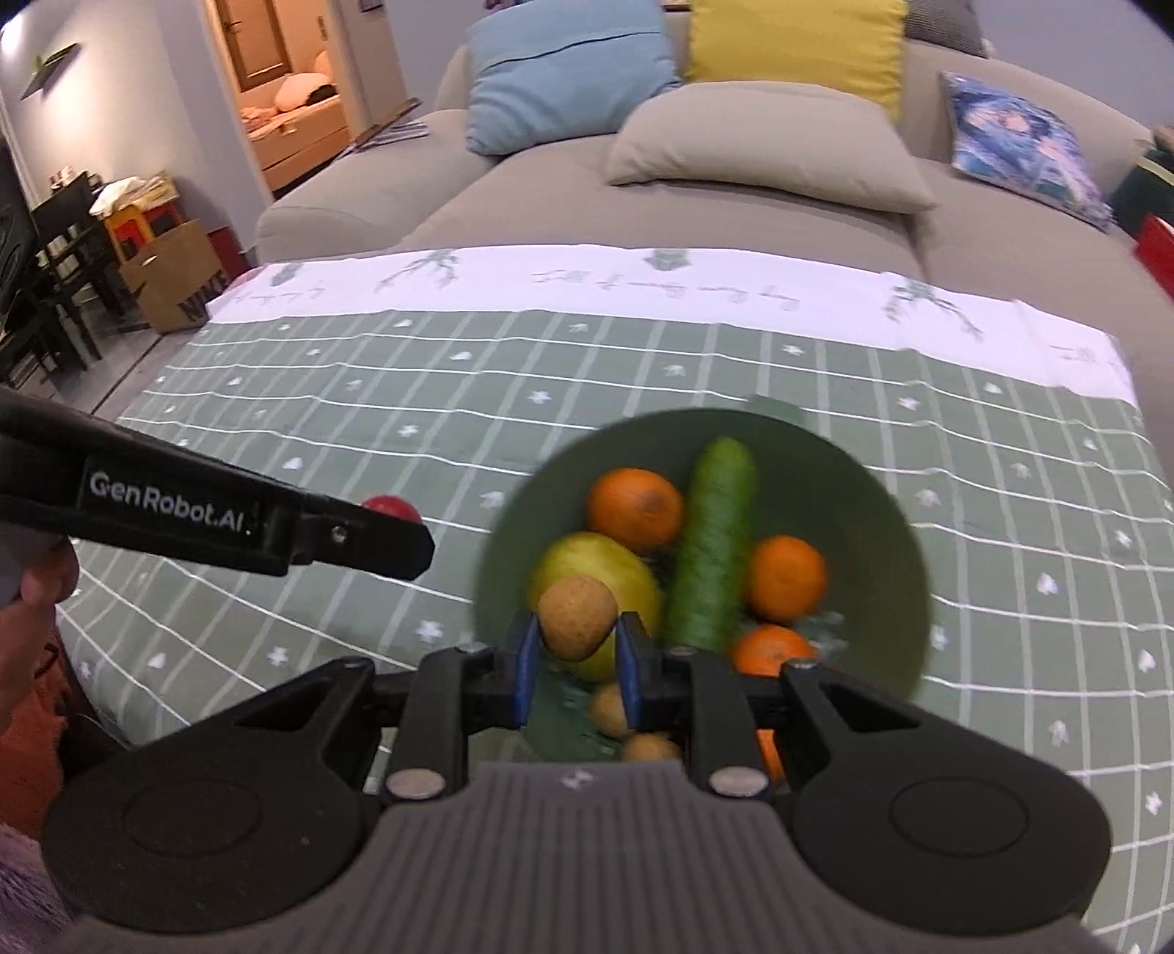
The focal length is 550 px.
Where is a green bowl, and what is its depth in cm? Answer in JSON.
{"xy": [817, 494], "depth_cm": 26.1}
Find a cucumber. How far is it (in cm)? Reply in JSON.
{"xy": [706, 588], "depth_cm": 24.6}
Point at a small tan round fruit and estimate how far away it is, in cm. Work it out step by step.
Location: (577, 607)
Opposite edges: (549, 650), (600, 582)
Size in pixels = √((600 − 549)² + (650 − 582)²) = 85 px
Actual size ≈ 2.3 cm
Depth = focal length × actual size ÷ size in pixels = 550 × 2.3 ÷ 85 = 14.9 cm
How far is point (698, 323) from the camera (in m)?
0.460
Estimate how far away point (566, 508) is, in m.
0.277
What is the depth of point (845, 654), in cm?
24.9
